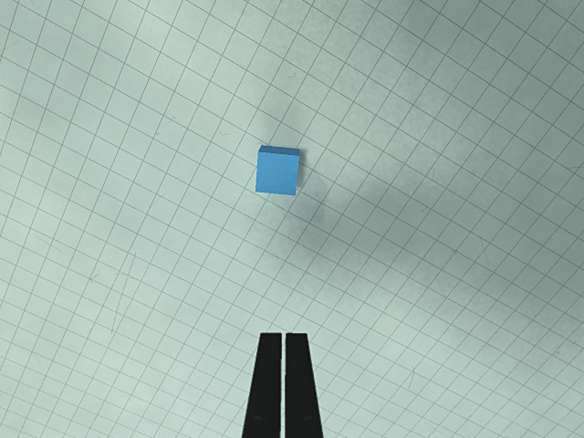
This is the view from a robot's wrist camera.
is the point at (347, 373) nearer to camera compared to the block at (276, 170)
Nope.
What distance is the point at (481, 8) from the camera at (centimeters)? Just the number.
26.9
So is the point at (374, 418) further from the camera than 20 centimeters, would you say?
Yep.
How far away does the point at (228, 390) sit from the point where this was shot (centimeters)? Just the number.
37.3
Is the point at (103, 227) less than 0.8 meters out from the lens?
Yep.
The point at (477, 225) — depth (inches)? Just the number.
12.5
